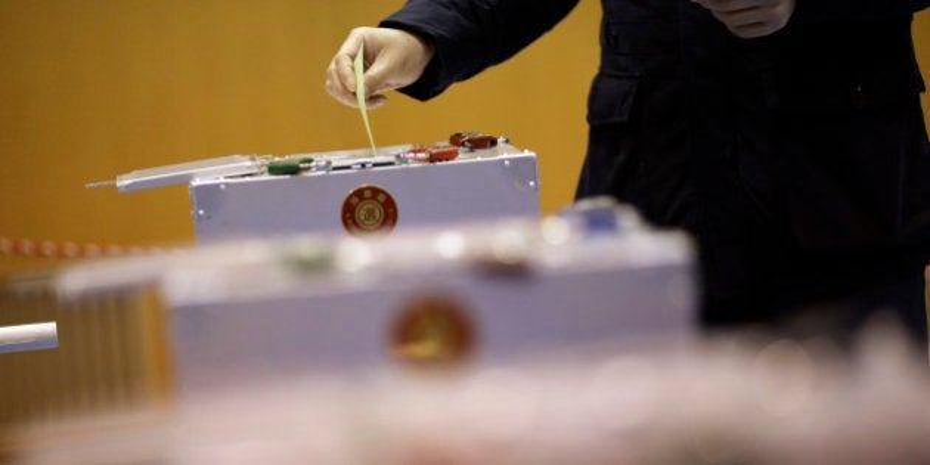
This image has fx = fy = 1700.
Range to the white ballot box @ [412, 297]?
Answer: About 1.40 metres.
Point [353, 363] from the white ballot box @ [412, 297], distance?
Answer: About 0.07 metres.
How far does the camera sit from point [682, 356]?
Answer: About 1.37 metres.
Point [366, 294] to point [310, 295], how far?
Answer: About 0.05 metres.
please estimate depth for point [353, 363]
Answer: About 1.39 metres.
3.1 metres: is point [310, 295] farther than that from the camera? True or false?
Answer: False.
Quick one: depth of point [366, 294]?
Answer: About 1.39 metres.
